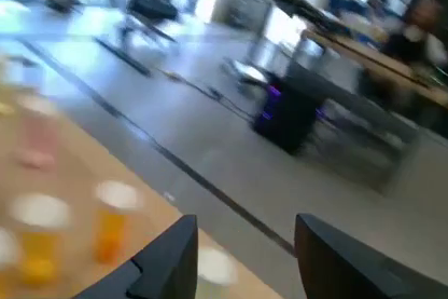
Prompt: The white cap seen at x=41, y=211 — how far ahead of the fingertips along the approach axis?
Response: Around 8.5 centimetres

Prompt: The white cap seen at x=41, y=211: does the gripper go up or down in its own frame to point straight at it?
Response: Down

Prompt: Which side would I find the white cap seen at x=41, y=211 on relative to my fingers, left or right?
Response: Left

